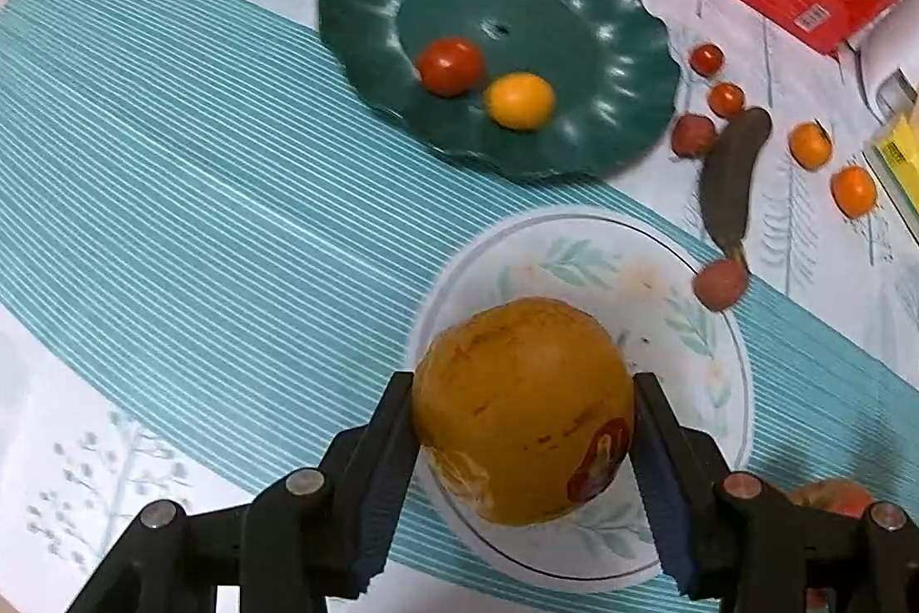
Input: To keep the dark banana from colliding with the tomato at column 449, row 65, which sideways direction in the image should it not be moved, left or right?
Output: Left
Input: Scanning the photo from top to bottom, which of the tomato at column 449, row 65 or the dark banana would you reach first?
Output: The tomato
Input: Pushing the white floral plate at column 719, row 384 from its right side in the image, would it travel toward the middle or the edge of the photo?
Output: The middle
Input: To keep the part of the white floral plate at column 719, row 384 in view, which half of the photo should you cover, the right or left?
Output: Left
